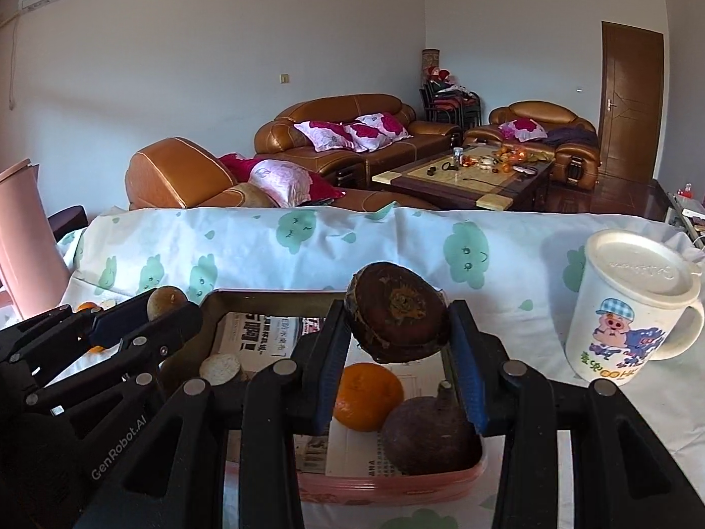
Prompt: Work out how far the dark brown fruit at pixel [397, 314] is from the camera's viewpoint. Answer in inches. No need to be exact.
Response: 4 in

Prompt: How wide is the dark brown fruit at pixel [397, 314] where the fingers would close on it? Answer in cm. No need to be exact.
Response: 4 cm

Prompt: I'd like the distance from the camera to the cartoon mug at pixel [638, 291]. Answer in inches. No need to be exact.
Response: 5 in

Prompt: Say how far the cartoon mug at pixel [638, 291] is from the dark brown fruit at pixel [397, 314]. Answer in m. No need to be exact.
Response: 0.15 m

